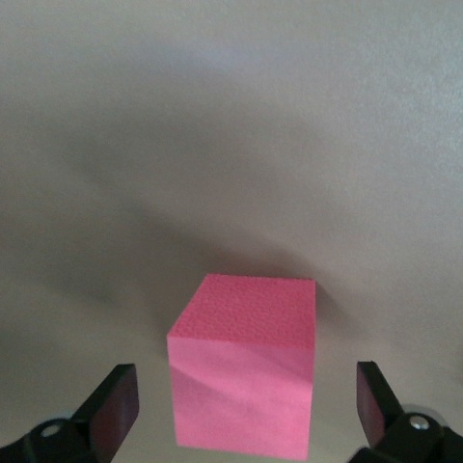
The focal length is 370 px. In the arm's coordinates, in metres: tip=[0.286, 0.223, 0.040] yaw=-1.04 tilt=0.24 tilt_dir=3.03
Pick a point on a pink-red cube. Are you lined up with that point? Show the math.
Pink-red cube: at (244, 365)
Where the gripper would land: (247, 368)
Offset right in the picture ~ 0.001 m
Offset up in the picture ~ 0.012 m
Picture right, in the arm's axes = (cos(yaw), sin(yaw)) = (cos(-1.04), sin(-1.04)) = (0.506, -0.862)
Picture up, in the arm's axes = (-sin(yaw), cos(yaw)) = (0.862, 0.506)
Move = offset right * picture right + offset up * picture up = 0.001 * (0.506, -0.862) + 0.012 * (0.862, 0.506) = (0.011, 0.005) m
Target = tip + move = (0.286, 0.223) + (0.011, 0.005) = (0.297, 0.228) m
Distance to move = sqrt(0.011**2 + 0.005**2) = 0.012 m
Lined up (within 0.02 m)? 0.012 < 0.02, so yes
